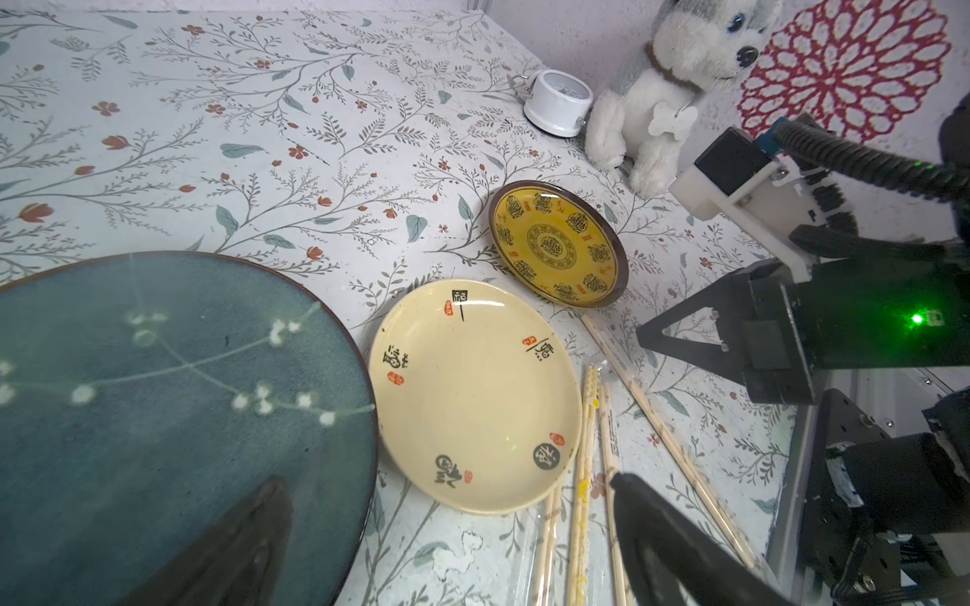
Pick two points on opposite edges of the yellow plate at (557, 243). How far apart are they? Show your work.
Physical size ~ 15.0 cm
Edges: (498, 191), (617, 298)
Size in pixels = sqrt((617 - 498)**2 + (298 - 191)**2) = 160 px
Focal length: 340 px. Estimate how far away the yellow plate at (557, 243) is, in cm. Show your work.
Depth = focal length * physical size / size in pixels = 340 * 15.0 / 160 = 31.9 cm
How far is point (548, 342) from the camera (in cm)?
26.0
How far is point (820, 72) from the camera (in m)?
0.413
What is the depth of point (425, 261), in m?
0.285
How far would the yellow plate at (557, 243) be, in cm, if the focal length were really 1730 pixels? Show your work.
Depth = focal length * physical size / size in pixels = 1730 * 15.0 / 160 = 162.2 cm
